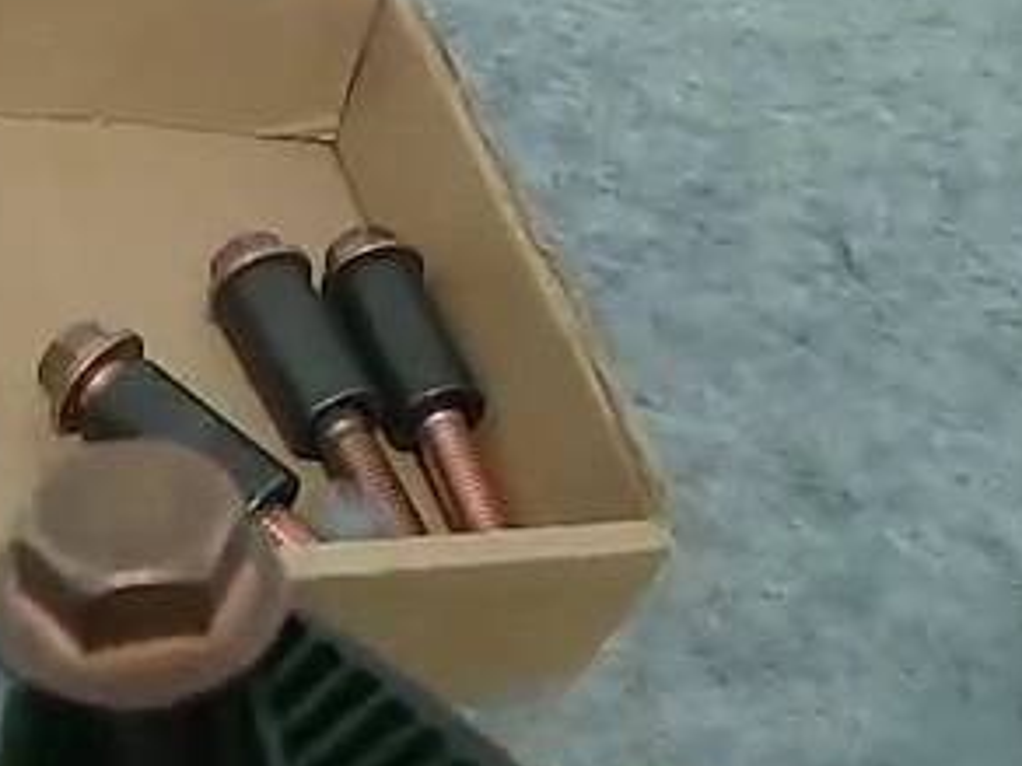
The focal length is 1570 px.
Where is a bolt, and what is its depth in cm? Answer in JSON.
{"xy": [131, 596], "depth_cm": 11.1}
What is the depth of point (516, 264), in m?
0.299
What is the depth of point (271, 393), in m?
0.304
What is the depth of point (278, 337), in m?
0.306
